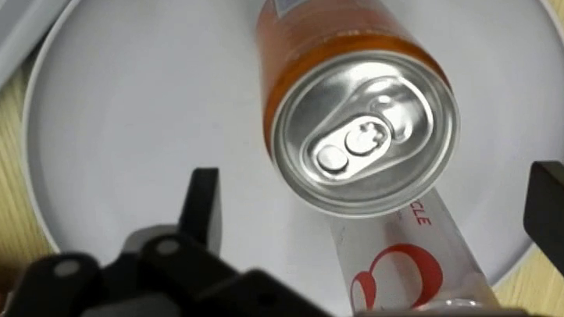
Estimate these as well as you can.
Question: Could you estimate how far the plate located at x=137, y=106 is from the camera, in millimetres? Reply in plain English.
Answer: From the viewpoint of this photo, the plate located at x=137, y=106 is 266 mm away.

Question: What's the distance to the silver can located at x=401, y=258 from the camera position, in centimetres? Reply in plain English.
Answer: In this image, the depth of the silver can located at x=401, y=258 is roughly 23.1 cm.

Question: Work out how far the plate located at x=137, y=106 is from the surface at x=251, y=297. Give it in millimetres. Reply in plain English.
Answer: The distance separating the plate located at x=137, y=106 and the surface at x=251, y=297 is roughly 192 mm.

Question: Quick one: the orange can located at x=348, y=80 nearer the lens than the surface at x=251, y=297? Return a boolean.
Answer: false

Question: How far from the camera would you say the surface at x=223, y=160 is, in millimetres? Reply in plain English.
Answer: The surface at x=223, y=160 lies at roughly 285 mm from the camera.

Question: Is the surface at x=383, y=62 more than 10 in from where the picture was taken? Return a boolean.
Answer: false

